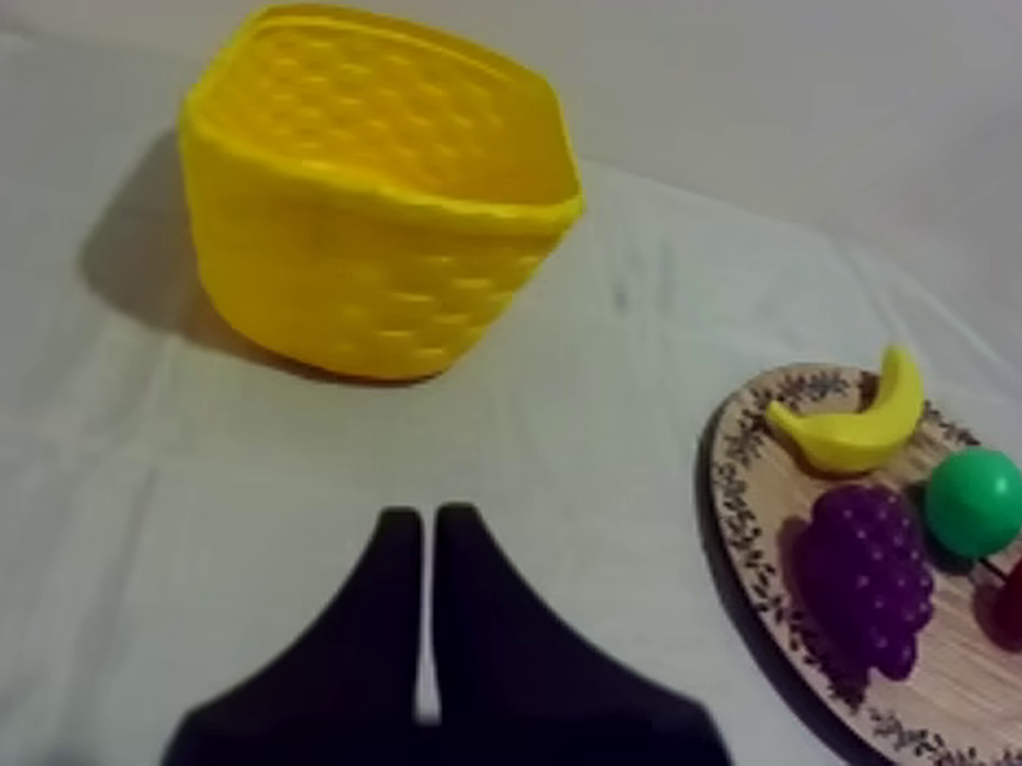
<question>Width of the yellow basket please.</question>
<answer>17.1cm</answer>
